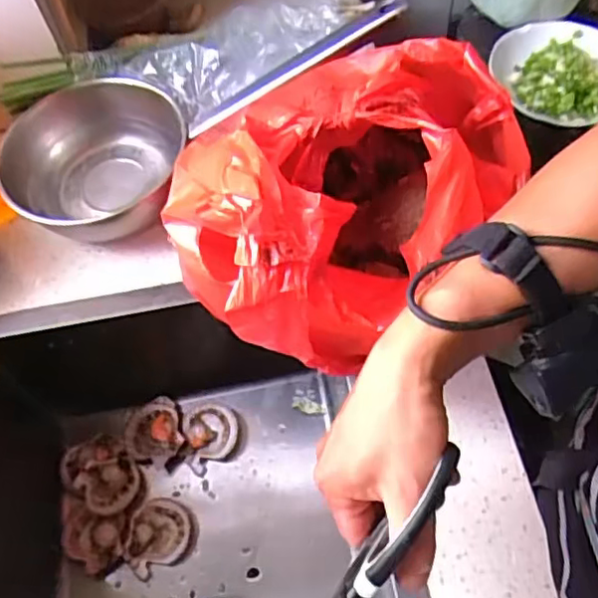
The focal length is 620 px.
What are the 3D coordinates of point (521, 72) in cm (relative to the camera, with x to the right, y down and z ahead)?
(29.1, -29.6, 78.5)

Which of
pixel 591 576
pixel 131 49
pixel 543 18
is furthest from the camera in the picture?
pixel 543 18

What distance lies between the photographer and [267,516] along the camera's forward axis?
72.7 cm

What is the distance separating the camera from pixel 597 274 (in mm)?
341

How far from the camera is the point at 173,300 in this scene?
0.62 meters

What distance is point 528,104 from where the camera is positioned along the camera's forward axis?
0.77 m

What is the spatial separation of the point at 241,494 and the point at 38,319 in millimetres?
304

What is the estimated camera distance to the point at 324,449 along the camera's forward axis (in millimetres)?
355

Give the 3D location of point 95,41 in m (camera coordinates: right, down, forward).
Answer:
(-0.240, -0.304, 0.732)

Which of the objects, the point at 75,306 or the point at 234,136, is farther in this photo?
the point at 75,306

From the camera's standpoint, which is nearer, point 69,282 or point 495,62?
point 69,282

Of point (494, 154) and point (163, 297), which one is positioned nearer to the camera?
point (494, 154)

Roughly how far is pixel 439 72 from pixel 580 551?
1.169ft

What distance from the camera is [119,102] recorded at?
0.68m

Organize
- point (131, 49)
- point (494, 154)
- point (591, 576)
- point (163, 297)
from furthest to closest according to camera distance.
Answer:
point (131, 49) → point (163, 297) → point (494, 154) → point (591, 576)

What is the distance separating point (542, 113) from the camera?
2.476 feet

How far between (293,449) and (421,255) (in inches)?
17.73

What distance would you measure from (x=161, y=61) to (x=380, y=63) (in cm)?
25.4

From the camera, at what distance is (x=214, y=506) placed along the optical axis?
0.73m

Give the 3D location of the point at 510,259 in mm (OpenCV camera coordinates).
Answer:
(116, -22, 334)

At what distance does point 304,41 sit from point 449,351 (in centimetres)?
46.3

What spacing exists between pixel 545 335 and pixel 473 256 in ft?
0.19

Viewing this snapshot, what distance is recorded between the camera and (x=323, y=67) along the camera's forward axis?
545 mm
